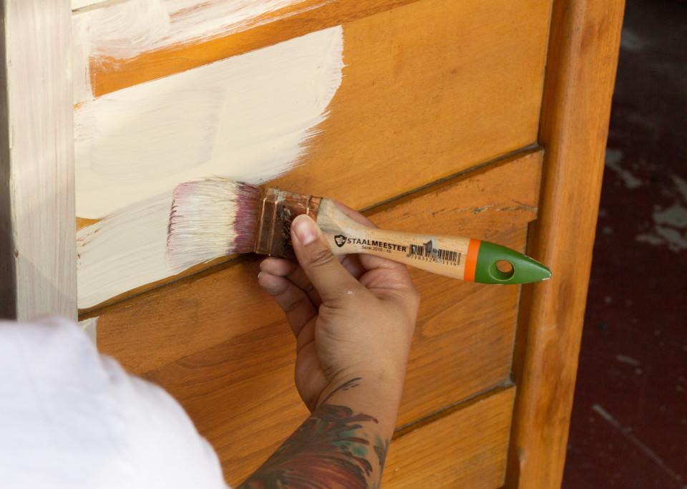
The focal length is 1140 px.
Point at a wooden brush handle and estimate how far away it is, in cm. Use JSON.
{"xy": [429, 250], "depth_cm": 68.2}
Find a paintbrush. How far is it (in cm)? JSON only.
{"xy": [270, 226], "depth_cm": 68.0}
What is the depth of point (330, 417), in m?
0.665
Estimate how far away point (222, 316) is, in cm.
71.3
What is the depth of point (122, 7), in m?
0.588
